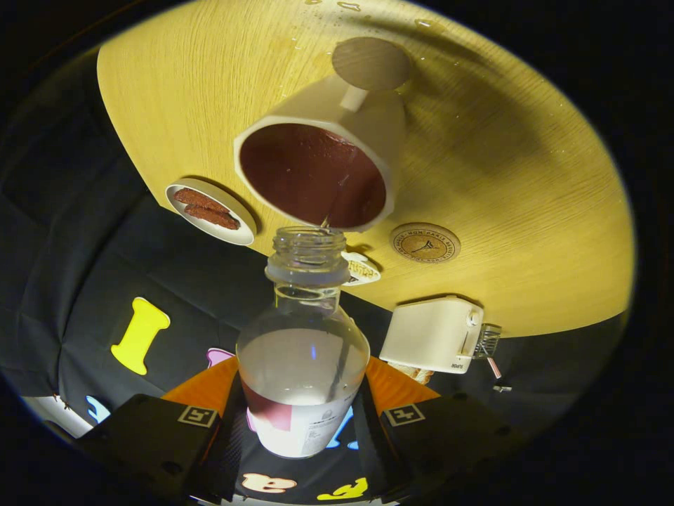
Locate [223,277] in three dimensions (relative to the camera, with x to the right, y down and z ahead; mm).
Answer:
(-333, 84, 617)

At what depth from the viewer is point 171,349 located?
0.50m

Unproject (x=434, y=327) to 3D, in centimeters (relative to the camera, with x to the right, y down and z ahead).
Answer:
(18.5, 15.3, 38.0)

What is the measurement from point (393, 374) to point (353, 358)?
1.39 inches

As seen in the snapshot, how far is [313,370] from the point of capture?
80 millimetres

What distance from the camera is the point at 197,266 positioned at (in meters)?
0.61

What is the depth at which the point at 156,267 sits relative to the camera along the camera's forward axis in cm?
57.0

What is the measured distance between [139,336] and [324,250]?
2.569 ft

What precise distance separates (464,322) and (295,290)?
0.38m

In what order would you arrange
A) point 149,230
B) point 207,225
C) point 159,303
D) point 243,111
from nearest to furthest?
1. point 243,111
2. point 207,225
3. point 159,303
4. point 149,230

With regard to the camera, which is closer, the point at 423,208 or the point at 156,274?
the point at 423,208

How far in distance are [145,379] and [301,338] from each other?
2.625ft

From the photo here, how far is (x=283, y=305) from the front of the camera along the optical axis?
0.09m

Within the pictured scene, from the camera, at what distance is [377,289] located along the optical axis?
0.55 metres

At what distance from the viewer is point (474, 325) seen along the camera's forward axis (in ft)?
1.17

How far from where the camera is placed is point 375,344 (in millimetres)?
658

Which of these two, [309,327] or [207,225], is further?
[207,225]
